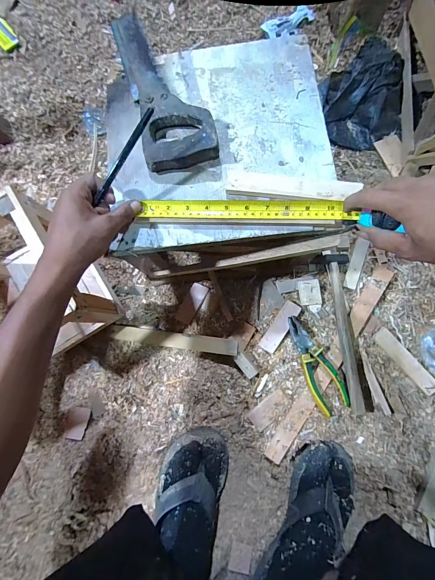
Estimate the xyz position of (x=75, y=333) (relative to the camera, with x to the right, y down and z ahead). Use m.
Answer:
(-0.256, 0.079, 0.488)

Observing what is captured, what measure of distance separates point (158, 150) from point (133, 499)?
57.6 centimetres

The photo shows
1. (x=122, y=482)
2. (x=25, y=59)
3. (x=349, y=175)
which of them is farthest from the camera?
(x=25, y=59)

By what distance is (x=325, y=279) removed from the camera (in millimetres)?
526

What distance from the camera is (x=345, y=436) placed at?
470mm

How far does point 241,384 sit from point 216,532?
248 millimetres

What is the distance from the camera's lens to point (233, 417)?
1.582ft

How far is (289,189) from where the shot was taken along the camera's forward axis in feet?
1.155

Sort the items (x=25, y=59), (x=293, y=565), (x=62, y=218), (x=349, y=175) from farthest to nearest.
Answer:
(x=25, y=59), (x=349, y=175), (x=293, y=565), (x=62, y=218)

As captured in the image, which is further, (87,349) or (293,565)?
(87,349)

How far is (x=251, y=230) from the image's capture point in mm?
353

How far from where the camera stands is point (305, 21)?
609 millimetres

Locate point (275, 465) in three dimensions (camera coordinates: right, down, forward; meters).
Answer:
(0.102, 0.309, 0.475)

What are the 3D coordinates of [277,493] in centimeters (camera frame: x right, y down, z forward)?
(10.2, 34.5, 46.0)

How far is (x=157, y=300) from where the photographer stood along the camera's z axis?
20.95 inches

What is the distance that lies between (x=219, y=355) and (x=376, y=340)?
11.25 inches

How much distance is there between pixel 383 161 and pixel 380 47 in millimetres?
247

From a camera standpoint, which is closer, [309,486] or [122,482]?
[309,486]

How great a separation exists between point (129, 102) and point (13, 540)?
28.26 inches

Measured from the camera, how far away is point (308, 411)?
47.2 cm

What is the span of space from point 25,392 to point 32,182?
1.656 ft

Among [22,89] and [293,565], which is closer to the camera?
[293,565]

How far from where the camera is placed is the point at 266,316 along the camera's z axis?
0.511 metres
